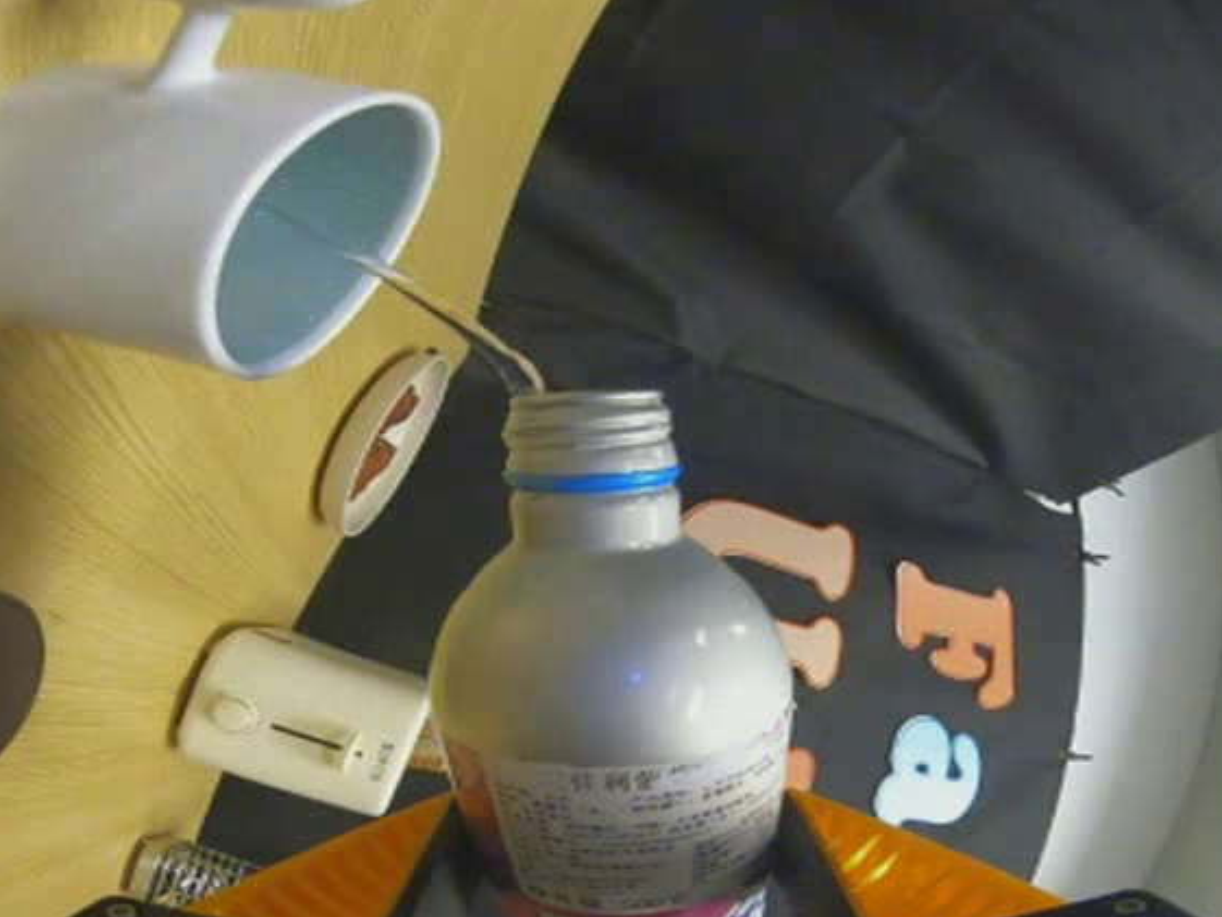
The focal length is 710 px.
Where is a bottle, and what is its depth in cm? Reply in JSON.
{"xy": [613, 669], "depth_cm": 10.1}
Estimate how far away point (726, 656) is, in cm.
10.6
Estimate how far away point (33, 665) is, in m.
0.21
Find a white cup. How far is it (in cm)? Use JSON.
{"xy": [147, 201], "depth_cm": 7.1}
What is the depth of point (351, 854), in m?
0.11
